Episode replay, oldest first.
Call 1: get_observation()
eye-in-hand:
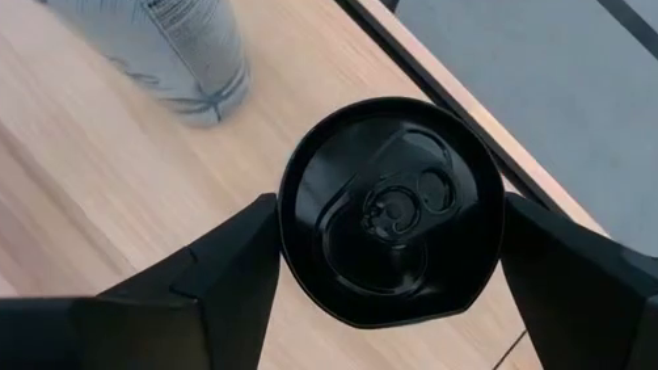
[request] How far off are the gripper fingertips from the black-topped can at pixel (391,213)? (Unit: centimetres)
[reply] 1.0cm
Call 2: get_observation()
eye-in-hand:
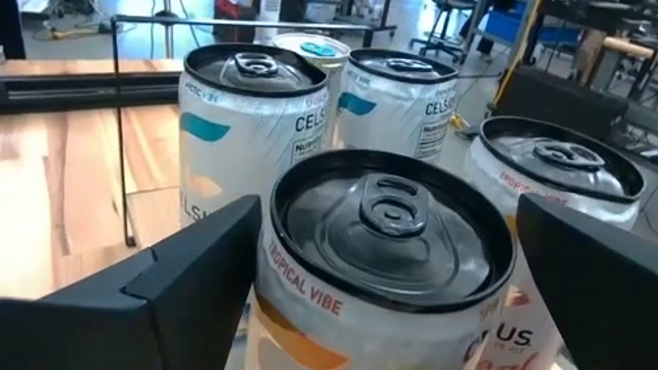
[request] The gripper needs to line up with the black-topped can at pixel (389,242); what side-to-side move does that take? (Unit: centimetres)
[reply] 0.3cm to the left
